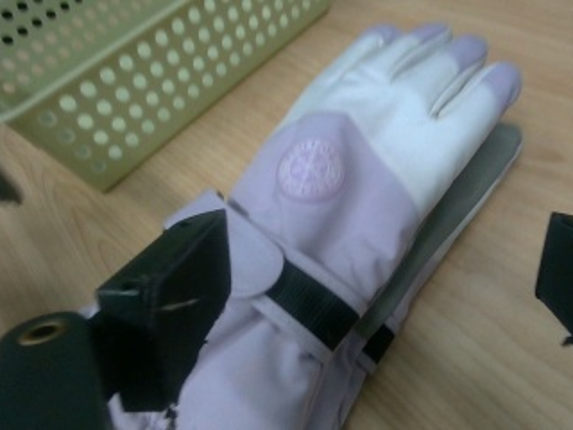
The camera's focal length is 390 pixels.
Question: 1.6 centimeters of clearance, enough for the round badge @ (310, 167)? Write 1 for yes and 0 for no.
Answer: 0

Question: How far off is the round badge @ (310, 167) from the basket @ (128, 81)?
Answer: 18.1 centimeters.

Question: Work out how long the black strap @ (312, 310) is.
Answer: 3.1 centimeters.

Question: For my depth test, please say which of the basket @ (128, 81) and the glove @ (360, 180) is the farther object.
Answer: The basket.

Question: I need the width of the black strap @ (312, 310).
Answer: 1.6 centimeters.

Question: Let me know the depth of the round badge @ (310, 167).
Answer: 16.2 centimeters.

